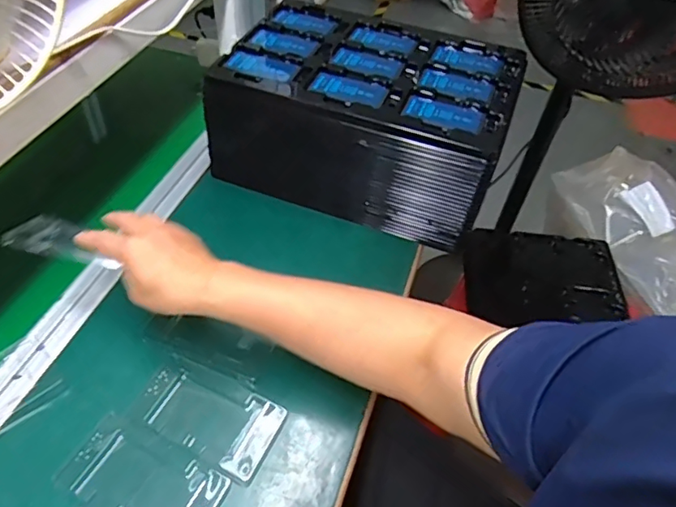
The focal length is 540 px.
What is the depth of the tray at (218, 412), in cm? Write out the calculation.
Edges: (152, 379), (269, 449)
True size ≈ 12.2 cm
Size in pixels = √((269 - 152)² + (449 - 379)²) = 136 px
Distance from the camera = focal length · true size / size in pixels = 540 · 12.2 / 136 = 48.4 cm
